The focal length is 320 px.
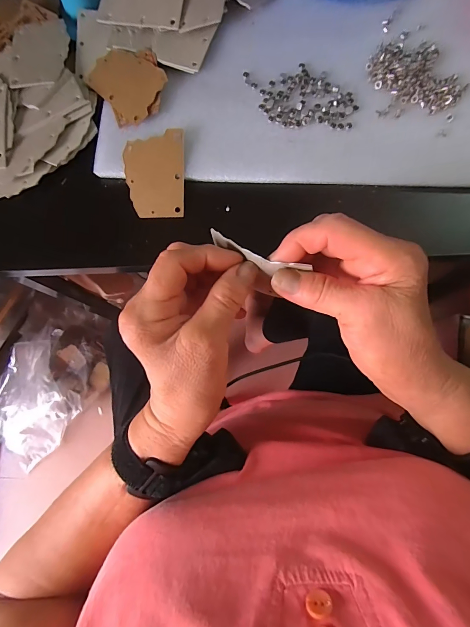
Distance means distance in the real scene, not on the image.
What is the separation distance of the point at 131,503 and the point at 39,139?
0.33 metres

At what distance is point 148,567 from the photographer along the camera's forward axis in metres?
0.19

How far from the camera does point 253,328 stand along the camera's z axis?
92.3cm

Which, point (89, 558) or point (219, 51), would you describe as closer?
point (89, 558)

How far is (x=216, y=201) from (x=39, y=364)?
847 mm

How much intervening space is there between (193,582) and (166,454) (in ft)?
0.24

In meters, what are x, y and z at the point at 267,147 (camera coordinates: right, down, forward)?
(0.030, -0.152, 0.296)

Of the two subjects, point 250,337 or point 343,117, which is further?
point 250,337

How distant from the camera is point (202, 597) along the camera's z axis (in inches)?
6.73

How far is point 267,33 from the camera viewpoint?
12.32 inches

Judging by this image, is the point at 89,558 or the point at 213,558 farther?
the point at 89,558

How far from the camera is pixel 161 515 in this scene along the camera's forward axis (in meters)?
0.22

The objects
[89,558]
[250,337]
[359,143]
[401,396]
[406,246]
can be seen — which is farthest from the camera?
[250,337]

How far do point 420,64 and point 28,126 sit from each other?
36.6 cm

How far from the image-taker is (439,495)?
19.6 cm

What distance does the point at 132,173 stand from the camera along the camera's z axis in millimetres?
297

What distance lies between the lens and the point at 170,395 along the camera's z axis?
20.7cm

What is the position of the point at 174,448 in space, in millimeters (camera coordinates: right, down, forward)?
(-41, 93, 223)

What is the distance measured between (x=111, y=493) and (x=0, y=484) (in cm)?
107.3

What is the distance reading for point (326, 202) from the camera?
0.29 m

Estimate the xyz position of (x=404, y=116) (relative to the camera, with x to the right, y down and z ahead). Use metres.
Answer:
(0.153, -0.177, 0.292)

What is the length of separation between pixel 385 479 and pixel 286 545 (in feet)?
0.24

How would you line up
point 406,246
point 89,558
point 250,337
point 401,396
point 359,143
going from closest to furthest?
point 406,246
point 401,396
point 89,558
point 359,143
point 250,337
